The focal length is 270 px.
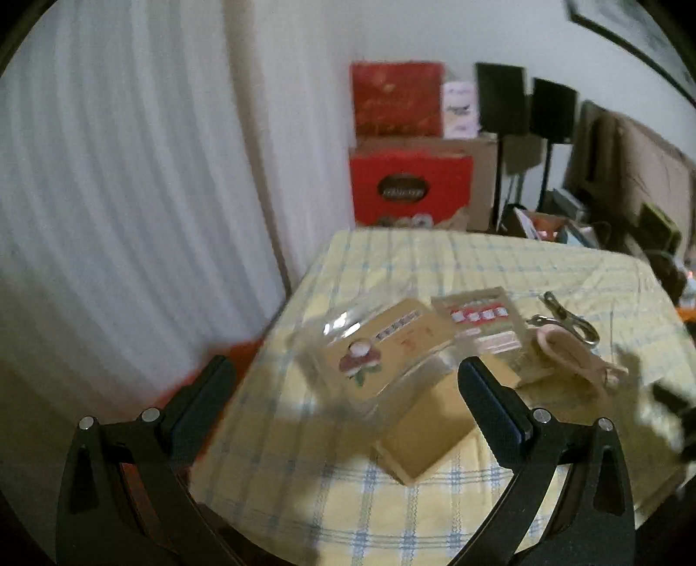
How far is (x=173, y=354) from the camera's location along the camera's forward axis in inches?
13.09

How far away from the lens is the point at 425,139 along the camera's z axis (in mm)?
563

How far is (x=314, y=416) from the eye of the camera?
0.579 ft

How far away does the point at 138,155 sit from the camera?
203mm

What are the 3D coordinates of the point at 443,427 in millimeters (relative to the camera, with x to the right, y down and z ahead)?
(46, 69, 106)

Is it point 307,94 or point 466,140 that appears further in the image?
point 466,140

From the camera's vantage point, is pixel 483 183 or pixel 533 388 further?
pixel 483 183

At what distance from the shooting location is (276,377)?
20.6cm

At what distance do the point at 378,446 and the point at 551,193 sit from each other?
1.202 meters

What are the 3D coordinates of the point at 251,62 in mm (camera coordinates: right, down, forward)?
(-102, -237, 207)

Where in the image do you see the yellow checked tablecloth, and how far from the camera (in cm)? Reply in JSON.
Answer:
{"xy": [435, 501], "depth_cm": 11.7}

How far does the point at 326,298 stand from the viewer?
0.902 feet

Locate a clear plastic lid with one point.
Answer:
(374,348)

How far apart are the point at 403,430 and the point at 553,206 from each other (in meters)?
1.161

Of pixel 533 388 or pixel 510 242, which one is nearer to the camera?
pixel 533 388

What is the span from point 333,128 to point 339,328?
349mm

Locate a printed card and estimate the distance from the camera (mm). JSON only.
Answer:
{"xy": [483, 322], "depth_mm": 223}

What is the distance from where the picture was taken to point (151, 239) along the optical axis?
0.263 meters

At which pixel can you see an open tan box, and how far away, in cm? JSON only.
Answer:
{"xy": [424, 436], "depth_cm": 10.6}

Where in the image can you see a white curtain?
(109, 196)

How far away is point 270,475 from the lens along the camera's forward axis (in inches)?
5.54

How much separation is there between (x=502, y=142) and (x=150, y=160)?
89.8 centimetres
